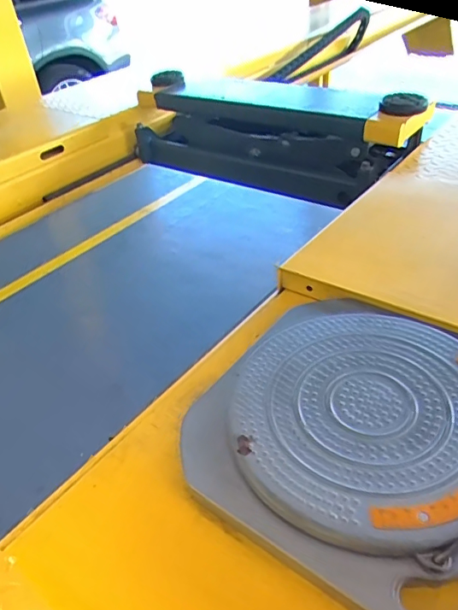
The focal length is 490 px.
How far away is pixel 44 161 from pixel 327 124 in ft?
2.788

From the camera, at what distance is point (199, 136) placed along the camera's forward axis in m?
1.530

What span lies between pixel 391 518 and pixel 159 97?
57.85 inches

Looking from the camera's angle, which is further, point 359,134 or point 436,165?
point 359,134

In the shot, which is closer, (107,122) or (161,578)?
(161,578)

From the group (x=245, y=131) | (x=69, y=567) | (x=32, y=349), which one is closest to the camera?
(x=69, y=567)

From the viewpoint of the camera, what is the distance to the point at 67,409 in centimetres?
245.6

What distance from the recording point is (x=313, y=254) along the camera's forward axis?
2.908 feet

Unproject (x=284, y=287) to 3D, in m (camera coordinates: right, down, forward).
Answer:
(0.097, -0.030, 0.843)

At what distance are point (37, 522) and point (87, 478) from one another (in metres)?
0.070

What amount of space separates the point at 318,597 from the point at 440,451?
7.63 inches

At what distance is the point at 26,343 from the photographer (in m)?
2.509

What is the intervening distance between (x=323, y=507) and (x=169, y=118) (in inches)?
54.61

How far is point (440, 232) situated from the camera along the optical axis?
0.902m

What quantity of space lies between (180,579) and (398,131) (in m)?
1.062

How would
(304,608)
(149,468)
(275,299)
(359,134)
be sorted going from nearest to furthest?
(304,608), (149,468), (275,299), (359,134)

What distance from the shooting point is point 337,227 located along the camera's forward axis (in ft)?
3.109

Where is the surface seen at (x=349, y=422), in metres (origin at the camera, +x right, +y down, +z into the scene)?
(0.138, 0.135, 0.561)

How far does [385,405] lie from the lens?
22.56 inches

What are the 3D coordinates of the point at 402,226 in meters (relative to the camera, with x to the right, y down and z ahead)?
(0.332, -0.149, 0.931)

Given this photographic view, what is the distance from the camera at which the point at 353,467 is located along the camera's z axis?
0.514 metres

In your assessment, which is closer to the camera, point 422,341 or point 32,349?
point 422,341

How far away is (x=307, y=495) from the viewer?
495 mm
